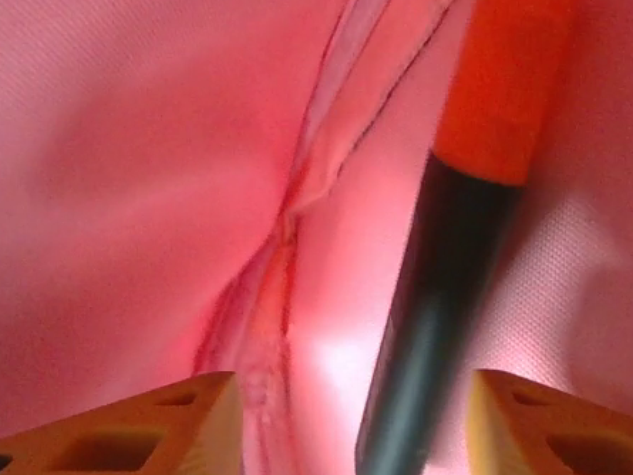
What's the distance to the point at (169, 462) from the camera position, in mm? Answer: 68 millimeters
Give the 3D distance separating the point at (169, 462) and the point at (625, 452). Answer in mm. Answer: 56 millimeters
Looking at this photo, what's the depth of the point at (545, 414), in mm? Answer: 75 millimeters
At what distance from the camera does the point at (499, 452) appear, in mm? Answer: 77 millimeters
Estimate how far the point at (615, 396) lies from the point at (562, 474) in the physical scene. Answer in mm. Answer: 21 millimeters
